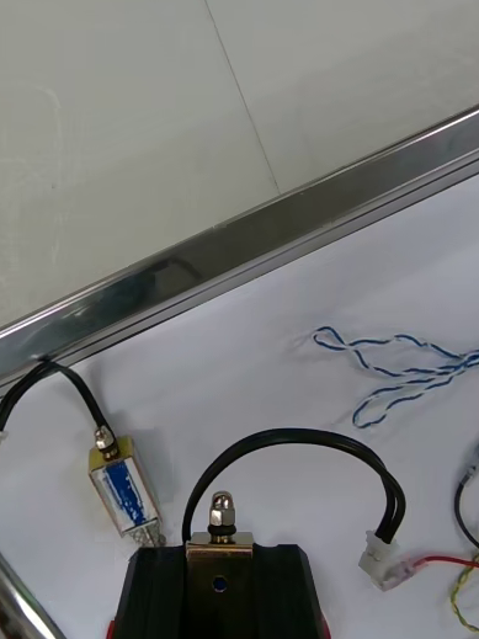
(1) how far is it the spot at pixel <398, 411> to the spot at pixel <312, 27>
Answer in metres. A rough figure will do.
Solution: Approx. 0.14 m
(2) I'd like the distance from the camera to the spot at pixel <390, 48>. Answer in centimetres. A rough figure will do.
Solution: Approx. 16 cm
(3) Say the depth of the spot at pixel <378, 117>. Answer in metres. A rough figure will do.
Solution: Approx. 0.17 m
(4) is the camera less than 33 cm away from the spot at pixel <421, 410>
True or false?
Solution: True
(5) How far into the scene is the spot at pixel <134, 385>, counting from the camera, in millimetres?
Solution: Approx. 165 mm
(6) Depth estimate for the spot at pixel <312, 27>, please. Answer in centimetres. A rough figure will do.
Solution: Approx. 16 cm
